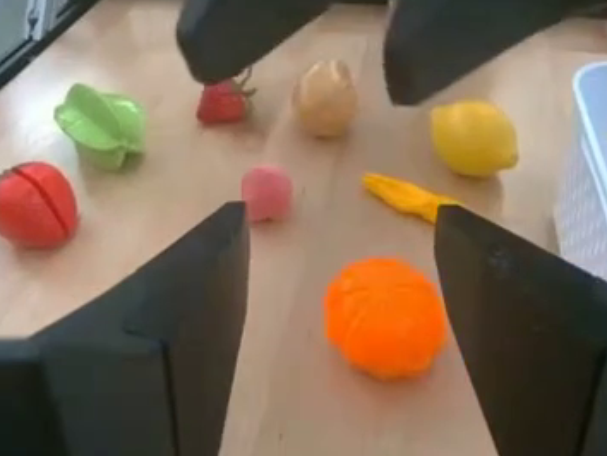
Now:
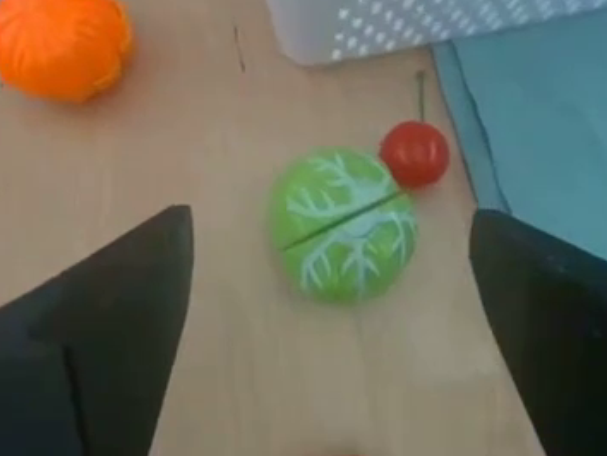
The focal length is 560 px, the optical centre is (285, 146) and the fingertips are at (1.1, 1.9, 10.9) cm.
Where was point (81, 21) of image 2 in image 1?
[418, 310]
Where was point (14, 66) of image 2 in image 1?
[350, 327]
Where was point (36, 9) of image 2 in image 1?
[382, 287]
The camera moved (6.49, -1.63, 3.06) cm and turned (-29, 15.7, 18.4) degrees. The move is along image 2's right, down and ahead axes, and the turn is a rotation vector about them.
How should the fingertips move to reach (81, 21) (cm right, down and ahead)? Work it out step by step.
Same point in image 1: (418, 310)
Lens distortion: small
With the camera's turn undone = (418, 310) rotated by (29, -15.7, -18.4) degrees = (259, -2)
Disparity in x = 259 - 81 = 178 px
Pixels from centre = 259 - 285 = -26 px
Depth = (focal length * move right - pixels from centre * move ahead) / disparity = (560 * 6.49 - (-26) * 3.06) / 178 = (3634.4 - (-79.56)) / 178 = 3713.96 / 178 = 20.9 cm
Right of the camera = (x - centre x) * depth / focal length = (81 - 285) * 20.9 / 560 = -7.6 cm
Down from the camera = (y - centre y) * depth / focal length = (21 - 146) * 20.9 / 560 = -4.7 cm
Offset = (right, down, depth) - fingertips = (-7.6, -4.7, 20.9) - (1.1, 1.9, 10.9) = (-8.7, -6.6, 10.0) cm
Between the fingers? no
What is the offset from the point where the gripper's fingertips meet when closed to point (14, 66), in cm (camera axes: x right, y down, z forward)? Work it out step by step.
Same point in image 1: (350, 327)
Lens distortion: small
With the camera's turn undone = (350, 327) rotated by (29, -15.7, -18.4) degrees = (202, 35)
Disparity in x = 202 - 14 = 188 px
Pixels from centre = 202 - 285 = -83 px
Depth = (focal length * move right - pixels from centre * move ahead) / disparity = (560 * 6.49 - (-83) * 3.06) / 188 = (3634.4 - (-253.98)) / 188 = 3888.38 / 188 = 20.7 cm
Right of the camera = (x - centre x) * depth / focal length = (14 - 285) * 20.7 / 560 = -10.0 cm
Down from the camera = (y - centre y) * depth / focal length = (66 - 146) * 20.7 / 560 = -3.0 cm
Offset = (right, down, depth) - fingertips = (-10.0, -3.0, 20.7) - (1.1, 1.9, 10.9) = (-11.1, -4.9, 9.8) cm
Between the fingers? no
